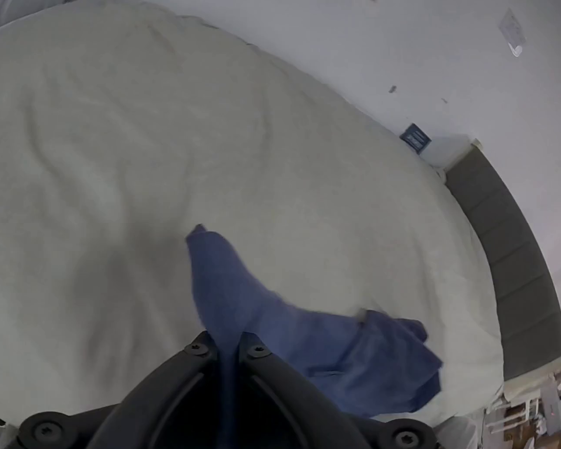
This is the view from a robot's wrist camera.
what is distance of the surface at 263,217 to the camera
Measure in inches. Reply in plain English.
The depth of the surface at 263,217 is 13.2 in.
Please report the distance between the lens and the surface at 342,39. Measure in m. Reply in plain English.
The estimated depth of the surface at 342,39 from the camera is 0.864 m.
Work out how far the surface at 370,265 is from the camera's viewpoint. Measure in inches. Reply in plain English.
The surface at 370,265 sits 16.6 in from the camera.
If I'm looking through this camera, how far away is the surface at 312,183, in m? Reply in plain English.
The distance from the camera to the surface at 312,183 is 0.441 m.
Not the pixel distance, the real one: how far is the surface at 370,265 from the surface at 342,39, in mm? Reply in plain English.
In the real scene, the surface at 370,265 and the surface at 342,39 are separated by 970 mm, point to point.
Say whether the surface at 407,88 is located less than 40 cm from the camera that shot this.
No
